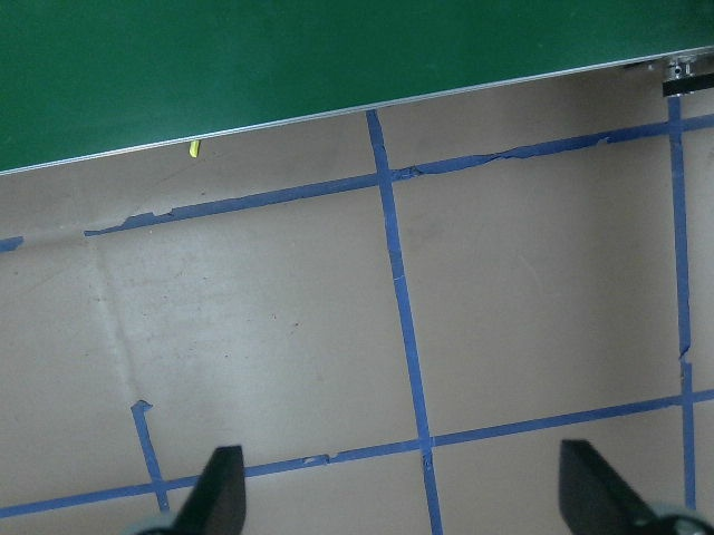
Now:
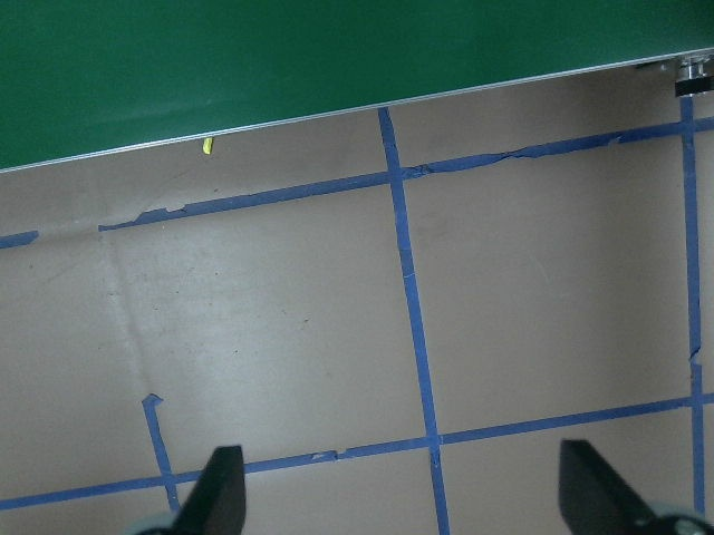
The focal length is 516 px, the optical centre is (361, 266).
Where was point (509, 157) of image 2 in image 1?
[498, 158]
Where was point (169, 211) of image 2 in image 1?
[155, 215]
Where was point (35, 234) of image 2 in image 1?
[19, 240]
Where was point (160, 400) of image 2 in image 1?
[149, 406]
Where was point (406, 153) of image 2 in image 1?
[395, 155]
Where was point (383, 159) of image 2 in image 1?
[371, 161]
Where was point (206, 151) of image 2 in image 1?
[193, 154]
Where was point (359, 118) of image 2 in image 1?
[347, 120]
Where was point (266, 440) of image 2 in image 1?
[257, 445]
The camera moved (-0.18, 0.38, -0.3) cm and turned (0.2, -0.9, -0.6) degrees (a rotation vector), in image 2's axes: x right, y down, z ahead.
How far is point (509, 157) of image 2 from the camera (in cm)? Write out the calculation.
In image 1: (498, 158)
Lens distortion: small
Without the rotation = (498, 158) rotated by (-0.2, 0.9, 0.6) degrees = (508, 161)
Disparity in y = 161 - 157 = 4 px, too small to triangulate
Estimated depth ~ 42.4 cm
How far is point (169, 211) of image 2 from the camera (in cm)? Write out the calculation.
In image 1: (155, 215)
Lens distortion: small
Without the rotation = (155, 215) rotated by (-0.2, 0.9, 0.6) degrees = (165, 215)
Disparity in x = 165 - 169 = -4 px, too small to triangulate
Estimated depth ~ 43.2 cm
